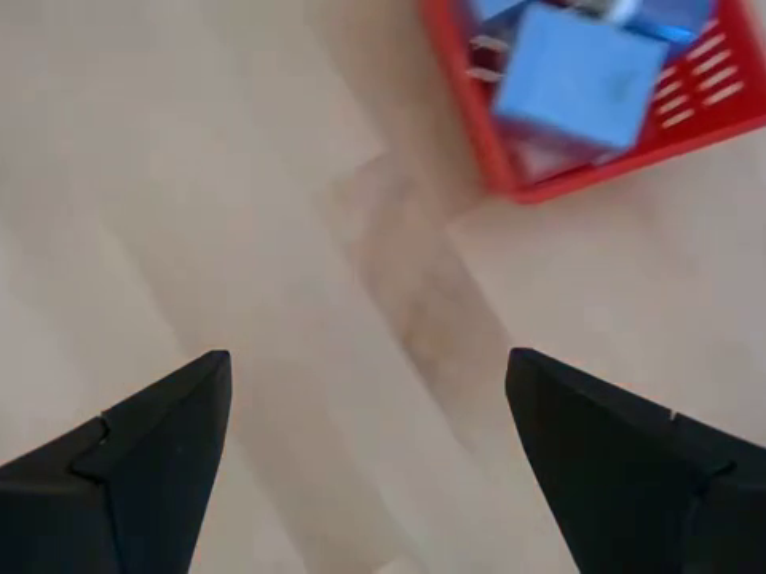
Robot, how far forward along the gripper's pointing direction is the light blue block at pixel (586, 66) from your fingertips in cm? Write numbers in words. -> twelve centimetres
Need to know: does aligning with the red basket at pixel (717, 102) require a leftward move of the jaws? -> no
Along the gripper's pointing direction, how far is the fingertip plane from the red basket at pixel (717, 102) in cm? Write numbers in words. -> fourteen centimetres
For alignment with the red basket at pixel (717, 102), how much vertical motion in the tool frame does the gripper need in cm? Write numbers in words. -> up: five centimetres
